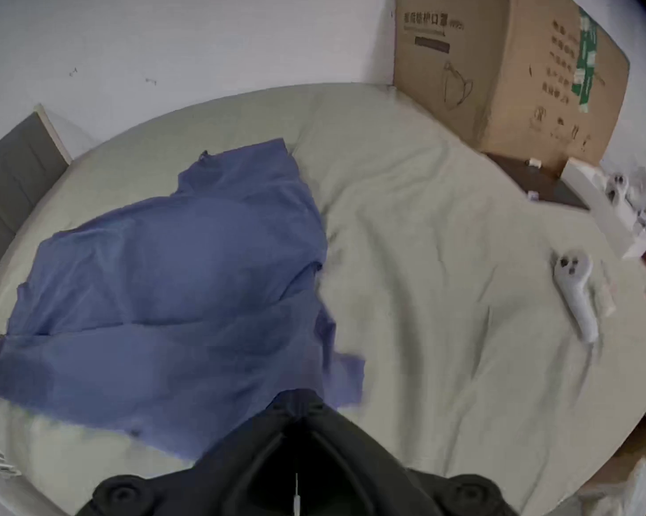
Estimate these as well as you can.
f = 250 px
depth order point [293, 169] vs point [371, 354] - farther - Point [293, 169]
point [352, 120] camera range - 52.5 cm
range point [202, 172] to point [275, 151] - 12.3 cm
d_depth(point [275, 151], point [392, 267]) - 12.4 cm
point [350, 80] distance from lens - 82.3 cm
point [202, 172] depth - 36.4 cm
